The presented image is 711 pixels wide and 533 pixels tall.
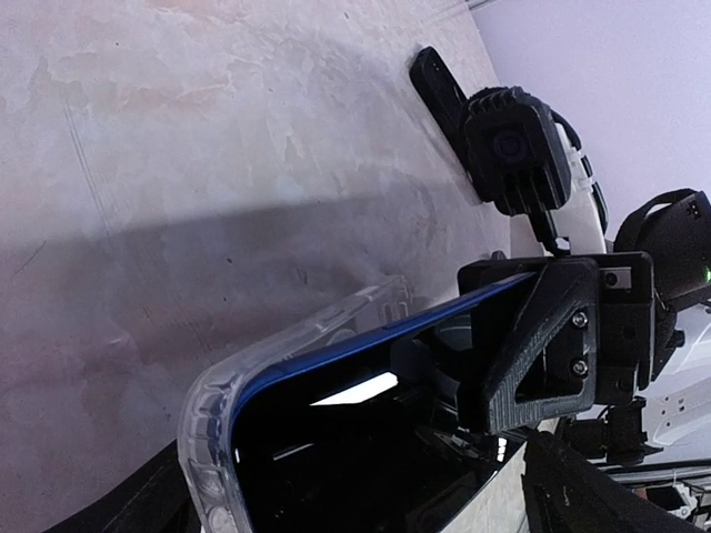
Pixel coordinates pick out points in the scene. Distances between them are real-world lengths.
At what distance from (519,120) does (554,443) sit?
11.7 centimetres

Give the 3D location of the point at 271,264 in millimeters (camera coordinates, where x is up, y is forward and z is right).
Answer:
(1, 150, -33)

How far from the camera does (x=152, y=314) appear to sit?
10.9cm

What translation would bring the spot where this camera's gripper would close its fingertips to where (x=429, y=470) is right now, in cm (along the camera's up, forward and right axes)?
(-0.4, 0.1, 1.8)

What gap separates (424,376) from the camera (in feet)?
0.32

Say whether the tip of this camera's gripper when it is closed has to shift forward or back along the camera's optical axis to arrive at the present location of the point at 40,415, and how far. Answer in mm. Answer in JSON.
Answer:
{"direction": "back", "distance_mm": 20}

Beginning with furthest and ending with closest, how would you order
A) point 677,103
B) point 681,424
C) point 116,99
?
point 677,103 > point 681,424 > point 116,99

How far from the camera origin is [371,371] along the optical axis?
0.279 ft

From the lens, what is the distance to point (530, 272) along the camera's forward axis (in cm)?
15.1

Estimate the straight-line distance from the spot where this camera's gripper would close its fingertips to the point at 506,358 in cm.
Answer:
5.6

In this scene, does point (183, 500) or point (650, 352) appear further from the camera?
point (650, 352)

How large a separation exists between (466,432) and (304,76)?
17.9 centimetres

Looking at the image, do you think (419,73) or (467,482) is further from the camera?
(419,73)

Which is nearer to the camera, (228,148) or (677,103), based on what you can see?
(228,148)

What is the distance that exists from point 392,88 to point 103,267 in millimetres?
231

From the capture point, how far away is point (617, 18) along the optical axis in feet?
1.62

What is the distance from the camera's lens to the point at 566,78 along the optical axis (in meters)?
0.58

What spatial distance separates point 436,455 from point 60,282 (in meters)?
0.11

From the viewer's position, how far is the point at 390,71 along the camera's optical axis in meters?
0.27

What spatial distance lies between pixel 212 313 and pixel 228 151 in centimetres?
6.3

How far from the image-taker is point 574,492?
0.07 meters

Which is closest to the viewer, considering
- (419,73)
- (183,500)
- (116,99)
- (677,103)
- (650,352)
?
(183,500)

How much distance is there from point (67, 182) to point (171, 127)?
0.146 ft

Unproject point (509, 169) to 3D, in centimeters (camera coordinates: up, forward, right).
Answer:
(4.1, 15.3, 6.4)

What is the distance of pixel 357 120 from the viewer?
21.7 cm

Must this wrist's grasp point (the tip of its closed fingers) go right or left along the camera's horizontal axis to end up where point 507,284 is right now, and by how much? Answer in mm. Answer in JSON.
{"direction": "right", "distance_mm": 53}

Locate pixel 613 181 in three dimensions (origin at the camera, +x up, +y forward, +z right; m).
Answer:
(0.149, 0.571, 0.447)
